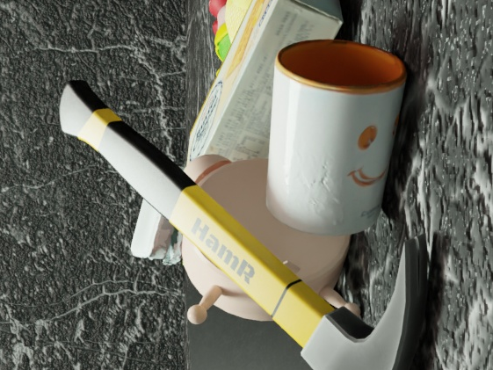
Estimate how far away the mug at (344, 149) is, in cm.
52.9
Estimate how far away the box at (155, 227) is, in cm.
86.2
